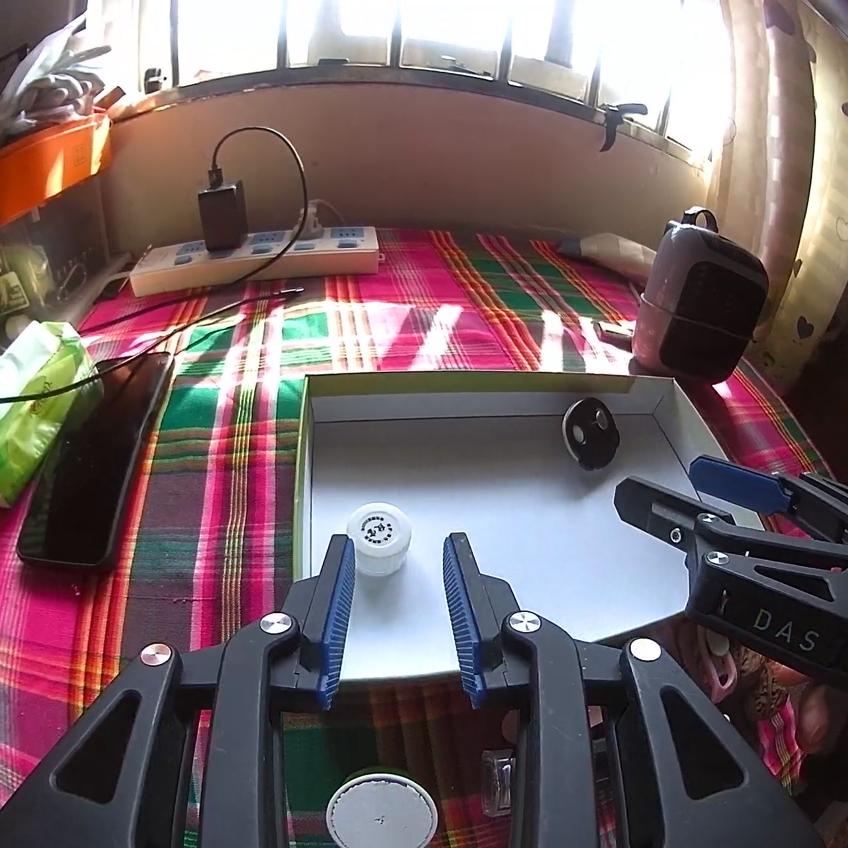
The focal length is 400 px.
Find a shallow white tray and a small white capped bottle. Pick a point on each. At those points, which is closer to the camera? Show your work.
Shallow white tray: at (464, 398), depth ≈ 22.1 cm
Small white capped bottle: at (380, 539), depth ≈ 15.8 cm
Compare the depths: 15.8 < 22.1
Closer to the camera: small white capped bottle
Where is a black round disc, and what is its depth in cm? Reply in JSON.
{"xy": [591, 434], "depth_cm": 20.7}
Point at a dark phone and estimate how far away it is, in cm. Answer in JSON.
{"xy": [92, 457], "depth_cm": 18.7}
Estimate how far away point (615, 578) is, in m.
0.17
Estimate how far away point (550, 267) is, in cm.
41.9
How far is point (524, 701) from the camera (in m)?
0.07
